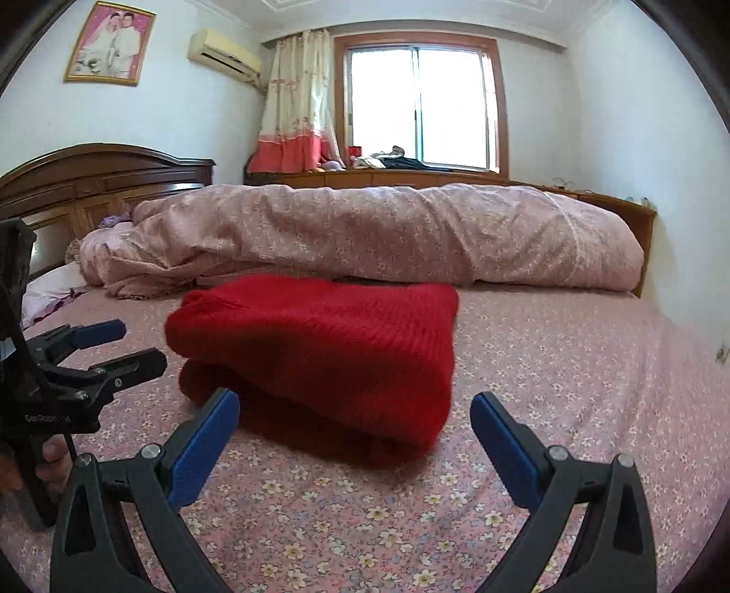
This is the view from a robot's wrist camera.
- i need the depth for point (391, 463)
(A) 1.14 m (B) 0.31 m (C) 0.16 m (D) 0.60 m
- C
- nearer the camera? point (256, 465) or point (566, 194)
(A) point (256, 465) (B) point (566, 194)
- A
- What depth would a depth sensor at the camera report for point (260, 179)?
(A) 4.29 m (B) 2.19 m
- B
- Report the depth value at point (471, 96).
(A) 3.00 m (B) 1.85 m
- B
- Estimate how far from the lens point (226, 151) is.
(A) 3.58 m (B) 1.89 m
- B
